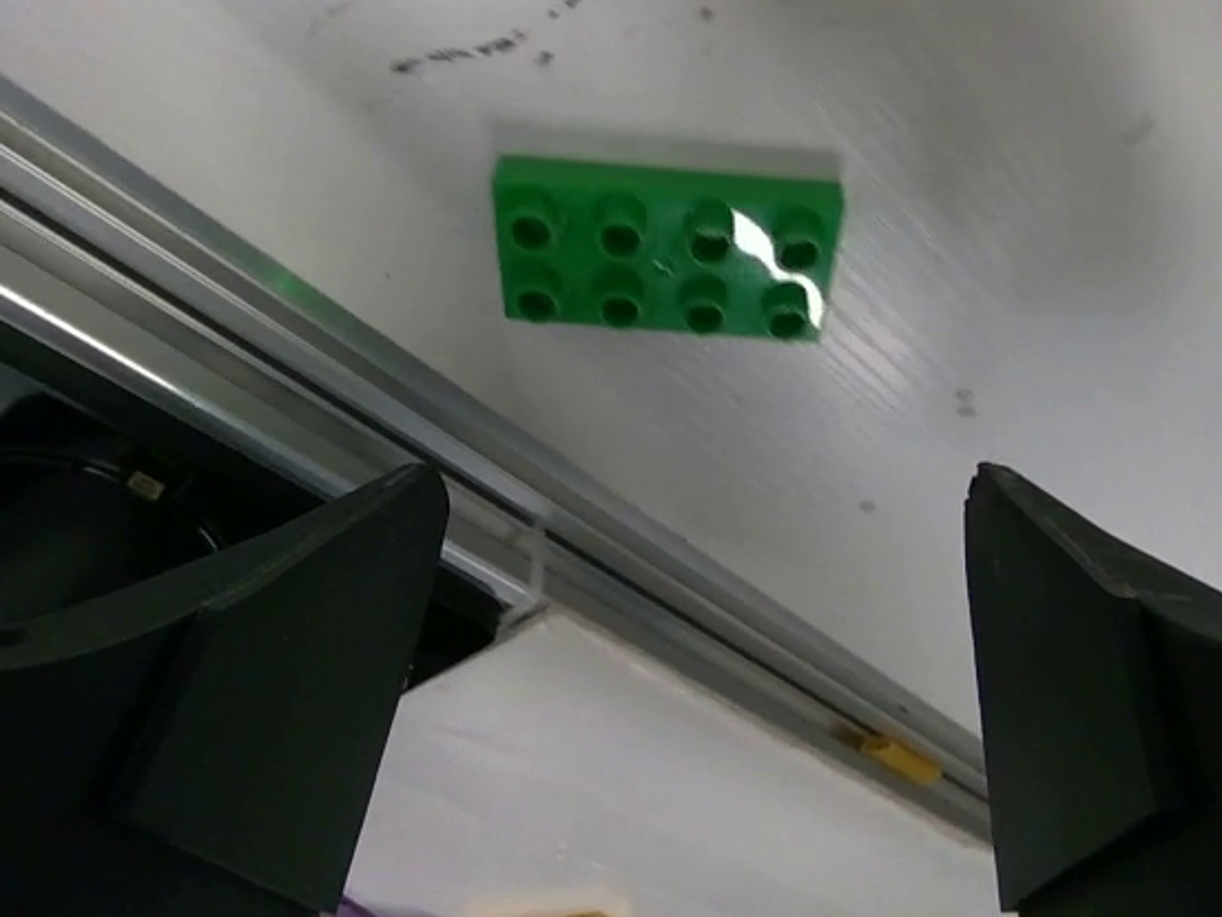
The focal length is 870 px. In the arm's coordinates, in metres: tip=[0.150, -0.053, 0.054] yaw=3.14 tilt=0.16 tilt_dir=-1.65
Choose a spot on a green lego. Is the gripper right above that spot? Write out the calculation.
Green lego: pixel (623, 246)
Going straight down, the gripper lands at: (679, 325)
Error right in the picture ≈ -0.010 m
Error up in the picture ≈ 0.026 m
Picture right, in the arm's axes = (cos(yaw), sin(yaw)) = (cos(3.14), sin(3.14)) = (-1.000, 0.002)
Picture up, in the arm's axes = (-sin(yaw), cos(yaw)) = (-0.002, -1.000)
Move = error right × picture right + error up × picture up = -0.010 × (-1.000, 0.002) + 0.026 × (-0.002, -1.000) = (0.010, -0.026) m
Goal = tip + move = (0.150, -0.053) + (0.010, -0.026) = (0.160, -0.079) m
Length of the move = √(0.010² + (-0.026)²) = 0.028 m
Lined up (within 0.02 m)? 0.028 ≥ 0.02, so no
